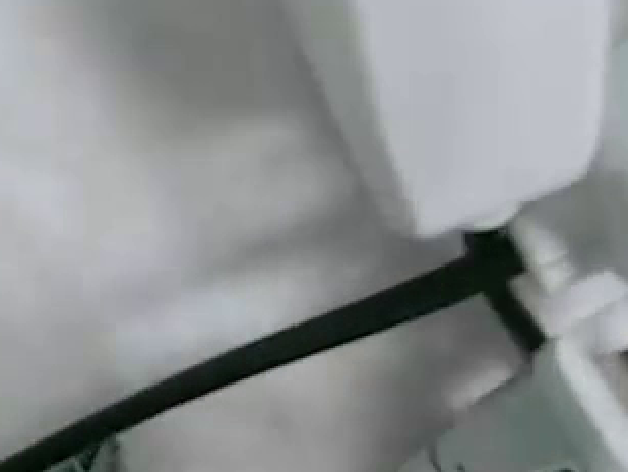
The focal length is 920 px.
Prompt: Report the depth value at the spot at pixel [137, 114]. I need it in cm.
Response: That's 12.0 centimetres.

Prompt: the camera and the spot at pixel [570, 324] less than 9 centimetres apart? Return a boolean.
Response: False

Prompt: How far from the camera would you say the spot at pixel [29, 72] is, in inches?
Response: The depth is 4.5 inches.

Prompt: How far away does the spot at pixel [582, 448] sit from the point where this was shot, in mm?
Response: The spot at pixel [582, 448] sits about 111 millimetres away.

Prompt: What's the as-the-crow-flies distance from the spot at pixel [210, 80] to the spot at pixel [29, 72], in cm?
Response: Just about 2.3 centimetres.

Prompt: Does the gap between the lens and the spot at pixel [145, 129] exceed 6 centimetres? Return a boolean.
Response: True

